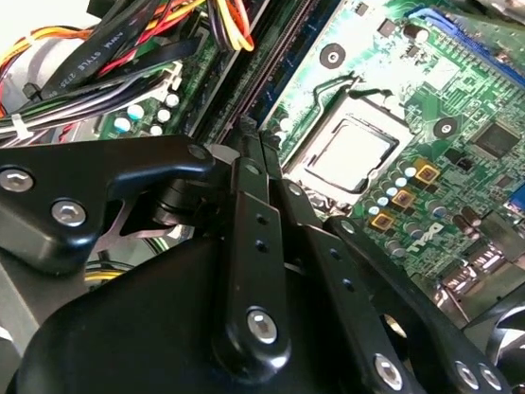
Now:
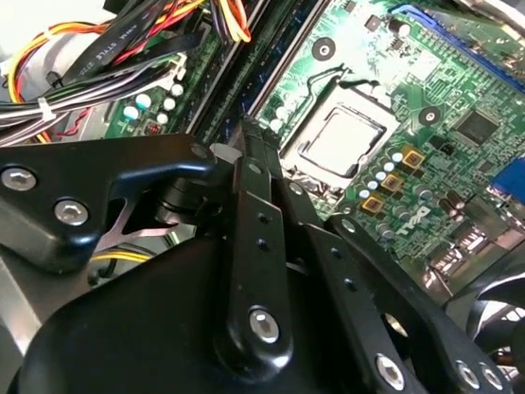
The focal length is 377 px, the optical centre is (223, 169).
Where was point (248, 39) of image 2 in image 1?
[250, 47]
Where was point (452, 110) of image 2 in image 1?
[470, 121]
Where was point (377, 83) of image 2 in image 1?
[390, 93]
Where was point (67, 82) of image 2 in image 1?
[47, 96]
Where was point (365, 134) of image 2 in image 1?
[376, 148]
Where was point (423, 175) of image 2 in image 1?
[436, 190]
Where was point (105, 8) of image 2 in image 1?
[89, 11]
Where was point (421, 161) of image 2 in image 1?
[435, 176]
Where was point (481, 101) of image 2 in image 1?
[502, 112]
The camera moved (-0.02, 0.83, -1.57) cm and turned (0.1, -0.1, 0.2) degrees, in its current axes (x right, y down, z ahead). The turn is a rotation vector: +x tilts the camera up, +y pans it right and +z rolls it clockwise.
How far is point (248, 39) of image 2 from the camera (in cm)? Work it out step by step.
In image 1: (250, 47)
Lens distortion: small
With the camera's turn undone = (250, 47) rotated by (-0.1, 0.1, -0.2) degrees = (250, 48)
Shift in y = 48 − 39 = 9 px, too small to triangulate
Depth by eye ≈ 12.9 cm
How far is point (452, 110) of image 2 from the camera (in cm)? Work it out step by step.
In image 1: (470, 121)
Lens distortion: small
With the camera's turn undone = (470, 121) rotated by (-0.1, 0.1, -0.2) degrees = (471, 121)
Shift in x = 471 − 452 = 19 px
Pixels from centre = 471 − 223 = 248 px
Depth = (focal length × move right − pixels from centre × move ahead) ÷ shift = (377 × (-0.02) − 248 × (-1.57)) ÷ 19 = (-7.54 − (-389.36)) ÷ 19 = 381.82 ÷ 19 = 20.1 cm
